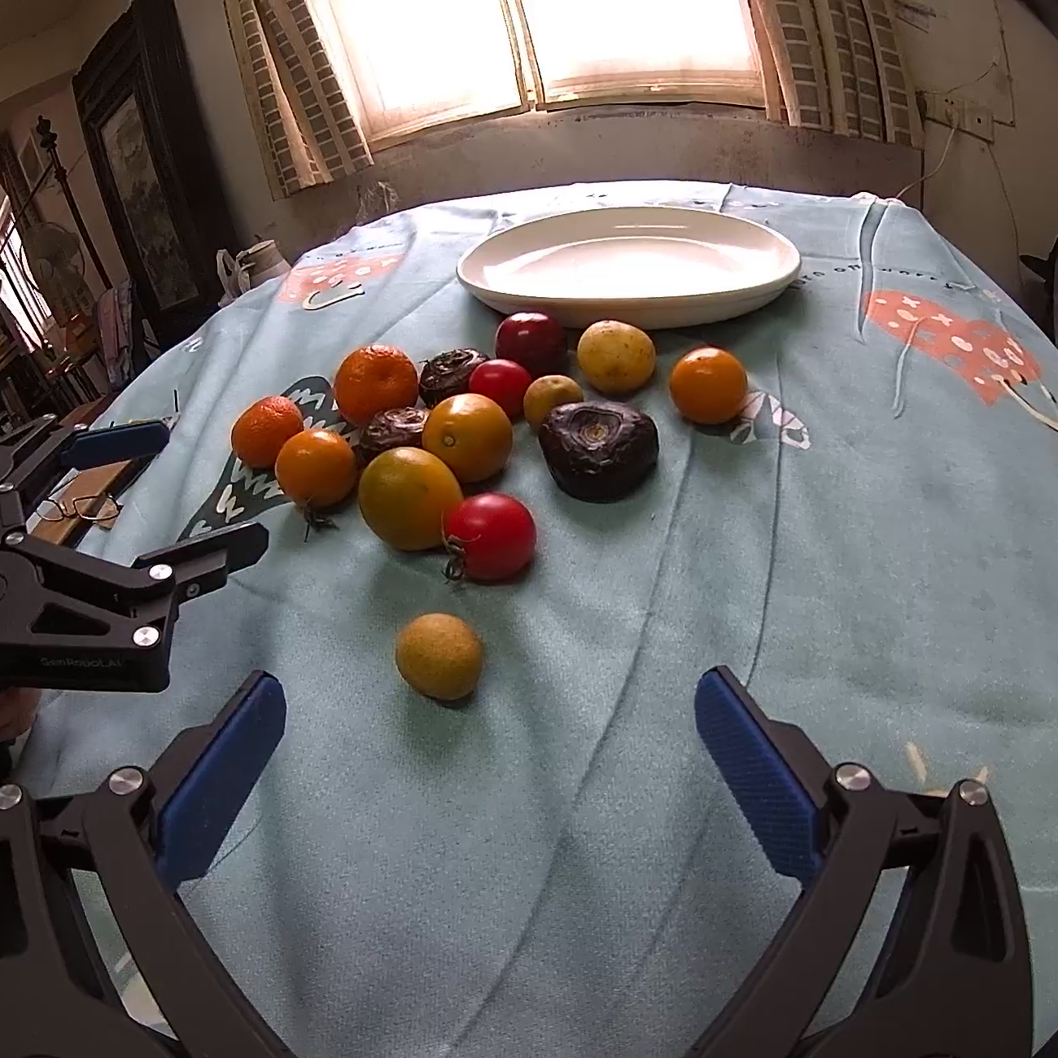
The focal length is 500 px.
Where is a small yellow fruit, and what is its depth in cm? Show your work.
Position in the image: (439, 656)
Edge pixels: (396, 643), (482, 671)
Span in the image = sqrt((482 - 396)^2 + (671 - 643)^2) = 90 px
Real span ≈ 2.7 cm
Distance = focal length * real span / span in the image = 500 * 2.7 / 90 = 15.0 cm
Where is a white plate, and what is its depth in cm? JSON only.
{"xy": [629, 265], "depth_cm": 35.0}
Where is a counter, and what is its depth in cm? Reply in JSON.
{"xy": [865, 570], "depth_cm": 13.5}
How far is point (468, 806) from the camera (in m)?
0.12
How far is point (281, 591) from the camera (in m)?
0.20
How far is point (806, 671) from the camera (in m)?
0.12
